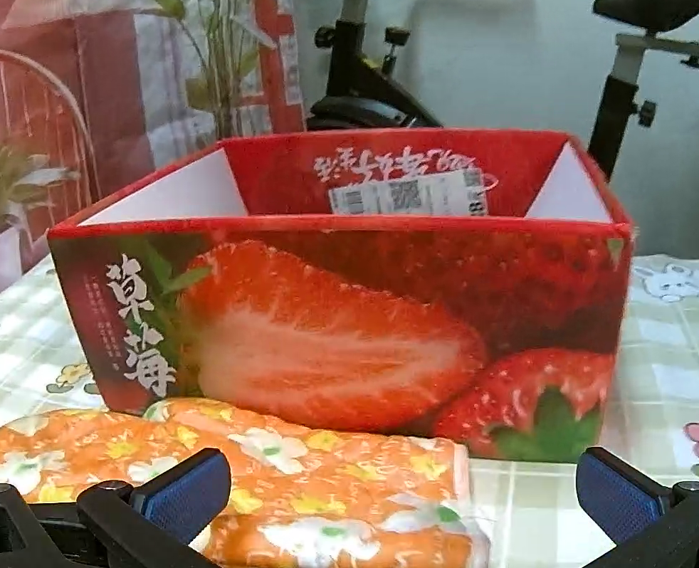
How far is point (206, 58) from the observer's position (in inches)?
33.56

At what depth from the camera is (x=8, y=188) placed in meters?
0.59

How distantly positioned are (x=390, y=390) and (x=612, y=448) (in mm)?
125

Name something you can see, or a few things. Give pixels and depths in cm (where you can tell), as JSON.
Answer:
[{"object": "box", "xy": [359, 321], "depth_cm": 23.9}, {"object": "mitt", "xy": [286, 484]}]

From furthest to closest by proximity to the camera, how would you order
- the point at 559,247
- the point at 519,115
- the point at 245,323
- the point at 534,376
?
1. the point at 519,115
2. the point at 245,323
3. the point at 534,376
4. the point at 559,247

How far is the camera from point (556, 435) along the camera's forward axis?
9.38 inches

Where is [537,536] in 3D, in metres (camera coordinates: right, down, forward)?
(0.083, 0.113, 0.209)

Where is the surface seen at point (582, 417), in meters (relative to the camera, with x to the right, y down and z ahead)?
(0.110, 0.063, 0.229)

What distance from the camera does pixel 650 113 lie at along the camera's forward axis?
82.8 cm

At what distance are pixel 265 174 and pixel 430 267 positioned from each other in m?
0.29

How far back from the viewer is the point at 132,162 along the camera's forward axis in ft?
2.54

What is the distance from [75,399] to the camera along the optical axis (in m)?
0.35

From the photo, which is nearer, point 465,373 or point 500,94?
point 465,373

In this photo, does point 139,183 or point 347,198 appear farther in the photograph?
point 347,198

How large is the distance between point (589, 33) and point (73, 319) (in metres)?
1.21

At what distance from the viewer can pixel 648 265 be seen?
456 millimetres

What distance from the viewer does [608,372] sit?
8.50 inches
